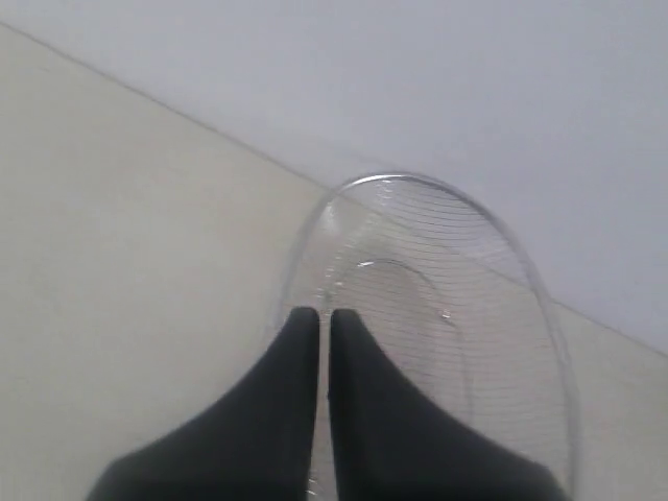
Prompt: Is point (511, 126) more distant from the camera than 9 inches?
Response: yes

Prompt: From this vantage point, how far off is point (145, 425)?
Response: Somewhere near 12.6 inches.

Prompt: Is point (629, 363) further back in the scene than point (26, 199)?
Response: yes

Prompt: How far back from the lens is point (583, 183)?
Response: Estimated at 14.4 inches.

Prompt: Ranking point (622, 30) and point (232, 317) by distance from the camera, which comes out farther?
Response: Point (232, 317), it's more distant.

Prompt: Point (145, 425) is how far from point (583, 183)?
Response: Roughly 13.1 inches.

